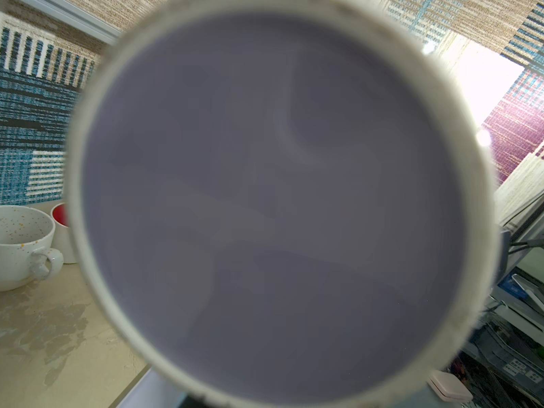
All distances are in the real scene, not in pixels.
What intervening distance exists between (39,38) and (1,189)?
0.955 feet

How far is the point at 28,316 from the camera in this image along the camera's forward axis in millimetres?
343

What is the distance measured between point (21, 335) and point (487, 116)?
3.362ft

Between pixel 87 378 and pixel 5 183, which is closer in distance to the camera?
pixel 87 378

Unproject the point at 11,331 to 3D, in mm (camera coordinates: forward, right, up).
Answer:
(321, -358, -165)

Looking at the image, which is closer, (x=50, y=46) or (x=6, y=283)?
(x=6, y=283)

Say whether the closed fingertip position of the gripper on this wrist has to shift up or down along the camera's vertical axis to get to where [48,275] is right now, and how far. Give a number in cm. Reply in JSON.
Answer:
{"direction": "down", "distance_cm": 5.2}

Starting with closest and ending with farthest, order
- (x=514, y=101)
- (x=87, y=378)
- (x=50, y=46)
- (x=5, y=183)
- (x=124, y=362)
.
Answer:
(x=87, y=378)
(x=124, y=362)
(x=50, y=46)
(x=5, y=183)
(x=514, y=101)

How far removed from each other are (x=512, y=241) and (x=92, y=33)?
1.072 meters

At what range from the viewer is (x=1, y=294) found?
346 millimetres

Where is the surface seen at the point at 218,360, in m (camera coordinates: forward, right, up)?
(0.057, -0.013, -0.036)

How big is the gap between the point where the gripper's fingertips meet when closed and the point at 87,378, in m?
0.385

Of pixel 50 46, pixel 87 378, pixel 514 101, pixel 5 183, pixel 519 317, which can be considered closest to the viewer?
pixel 87 378

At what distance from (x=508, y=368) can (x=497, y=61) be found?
205.7cm

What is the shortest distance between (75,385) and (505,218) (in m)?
0.977

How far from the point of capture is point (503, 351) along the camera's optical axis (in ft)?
5.266

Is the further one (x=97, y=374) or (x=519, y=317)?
(x=519, y=317)

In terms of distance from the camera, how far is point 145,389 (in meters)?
0.345

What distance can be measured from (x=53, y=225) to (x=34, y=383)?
201mm

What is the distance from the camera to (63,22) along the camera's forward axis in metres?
0.407

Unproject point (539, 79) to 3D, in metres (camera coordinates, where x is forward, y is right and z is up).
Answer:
(0.548, 0.655, 0.284)

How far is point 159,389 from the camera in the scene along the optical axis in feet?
1.161

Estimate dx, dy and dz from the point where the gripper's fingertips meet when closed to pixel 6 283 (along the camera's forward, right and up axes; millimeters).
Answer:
(245, -390, -61)

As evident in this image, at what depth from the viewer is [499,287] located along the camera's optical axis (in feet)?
2.192

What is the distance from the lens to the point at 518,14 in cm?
53.1

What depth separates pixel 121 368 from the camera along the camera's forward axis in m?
0.353

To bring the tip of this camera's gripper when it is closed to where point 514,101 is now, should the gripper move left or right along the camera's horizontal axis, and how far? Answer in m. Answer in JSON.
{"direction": "right", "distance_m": 0.615}
